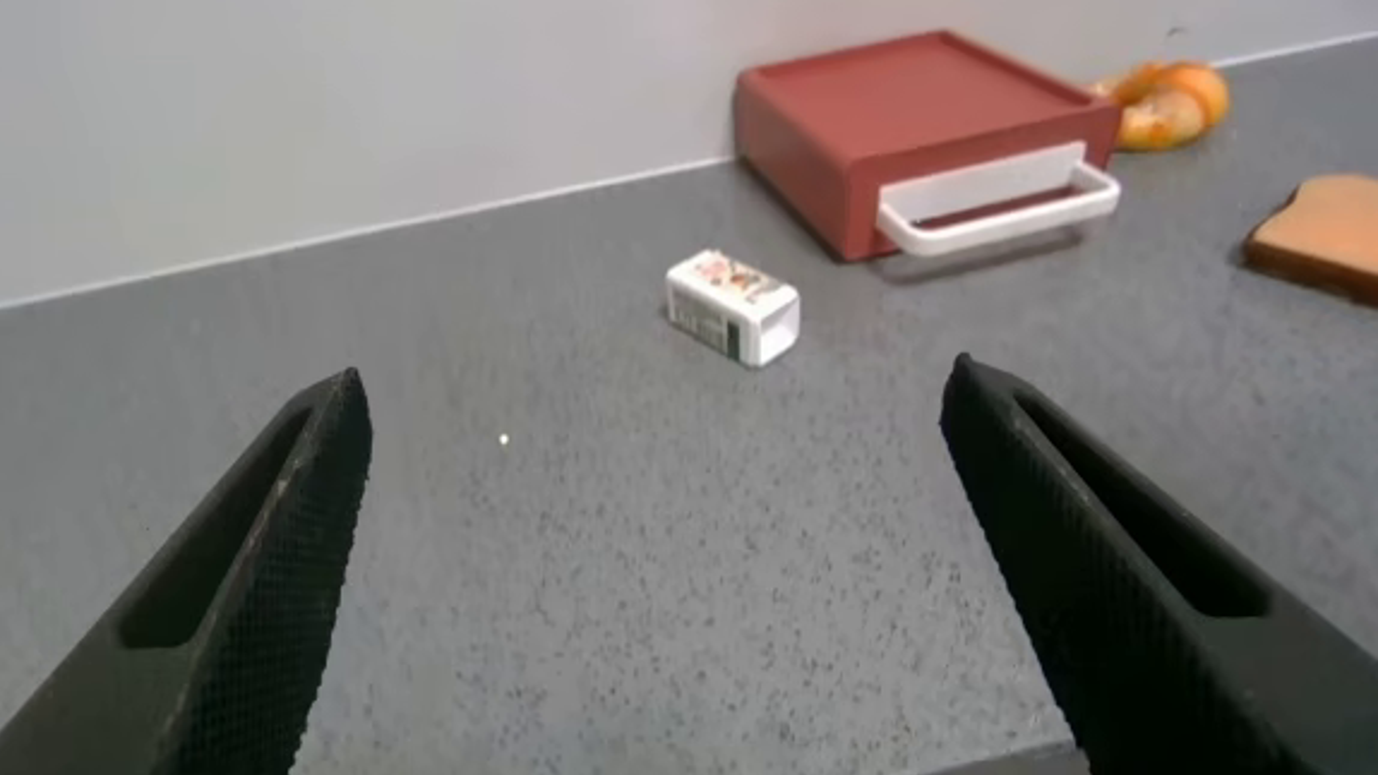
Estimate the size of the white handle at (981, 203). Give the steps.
True size ≈ 15.6 cm
Edges: (880, 227), (1109, 175)
Apparent size = √((1109 − 880)² + (227 − 175)²) = 235 px
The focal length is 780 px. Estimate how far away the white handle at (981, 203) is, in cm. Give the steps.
Distance from the camera = focal length × true size ÷ apparent size = 780 × 15.6 ÷ 235 = 51.8 cm
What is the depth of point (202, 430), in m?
0.50
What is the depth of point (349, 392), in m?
0.11
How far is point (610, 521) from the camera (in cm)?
39.8
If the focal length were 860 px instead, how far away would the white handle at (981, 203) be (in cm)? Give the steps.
Distance from the camera = focal length × true size ÷ apparent size = 860 × 15.6 ÷ 235 = 57.1 cm
